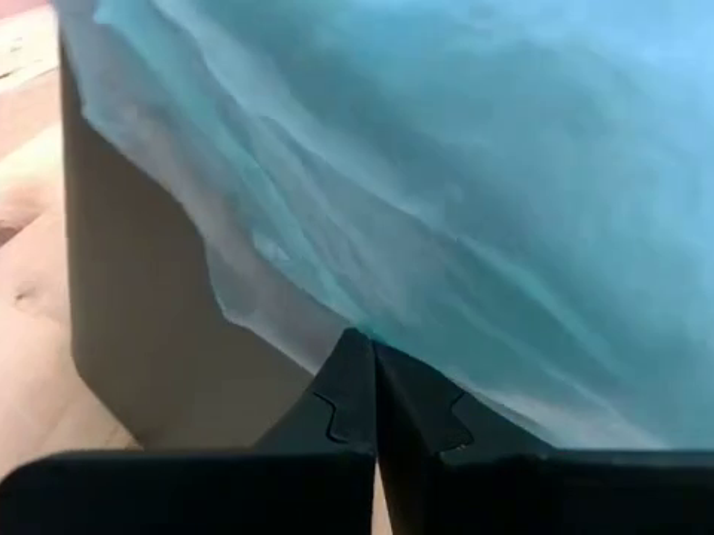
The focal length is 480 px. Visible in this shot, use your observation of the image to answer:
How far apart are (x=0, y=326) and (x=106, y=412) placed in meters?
0.073

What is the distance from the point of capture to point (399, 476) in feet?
0.252

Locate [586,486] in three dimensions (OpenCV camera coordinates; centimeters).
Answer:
(1.7, 1.6, 3.6)

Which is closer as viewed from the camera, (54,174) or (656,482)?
(656,482)

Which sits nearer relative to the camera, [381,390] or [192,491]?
[192,491]

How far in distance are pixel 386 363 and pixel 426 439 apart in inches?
0.94

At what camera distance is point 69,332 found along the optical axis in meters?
0.263

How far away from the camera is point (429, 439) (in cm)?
6.3

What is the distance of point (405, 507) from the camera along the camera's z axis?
2.94 inches

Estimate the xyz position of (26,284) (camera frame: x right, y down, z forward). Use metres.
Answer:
(-0.191, 0.010, 0.265)

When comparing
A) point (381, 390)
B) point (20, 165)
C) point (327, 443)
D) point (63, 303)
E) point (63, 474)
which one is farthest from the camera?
point (20, 165)

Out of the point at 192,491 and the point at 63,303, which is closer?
the point at 192,491

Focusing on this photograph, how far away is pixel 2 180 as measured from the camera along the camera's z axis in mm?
296

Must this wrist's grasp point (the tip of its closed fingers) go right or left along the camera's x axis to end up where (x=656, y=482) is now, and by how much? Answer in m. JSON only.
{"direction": "right", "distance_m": 0.018}

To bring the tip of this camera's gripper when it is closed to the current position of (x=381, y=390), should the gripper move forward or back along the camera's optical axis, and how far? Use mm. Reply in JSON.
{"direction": "back", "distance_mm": 26}

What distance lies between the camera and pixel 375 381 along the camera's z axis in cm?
8.3

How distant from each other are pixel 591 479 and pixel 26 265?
1.044 ft

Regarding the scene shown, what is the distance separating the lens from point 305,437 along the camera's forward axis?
0.060 metres

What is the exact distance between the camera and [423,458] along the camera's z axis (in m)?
0.064

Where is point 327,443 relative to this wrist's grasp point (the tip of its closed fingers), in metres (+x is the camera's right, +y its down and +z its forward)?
(-0.007, 0.001, -0.051)

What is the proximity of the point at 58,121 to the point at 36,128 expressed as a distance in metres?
0.019

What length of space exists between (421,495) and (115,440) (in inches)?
9.11

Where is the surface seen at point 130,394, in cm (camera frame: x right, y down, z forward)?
(-10.8, 6.1, 22.2)

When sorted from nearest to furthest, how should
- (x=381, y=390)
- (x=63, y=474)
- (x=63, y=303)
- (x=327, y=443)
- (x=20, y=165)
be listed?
(x=63, y=474)
(x=327, y=443)
(x=381, y=390)
(x=63, y=303)
(x=20, y=165)

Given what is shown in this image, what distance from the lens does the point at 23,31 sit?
0.385 meters

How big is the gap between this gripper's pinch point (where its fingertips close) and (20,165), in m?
0.317
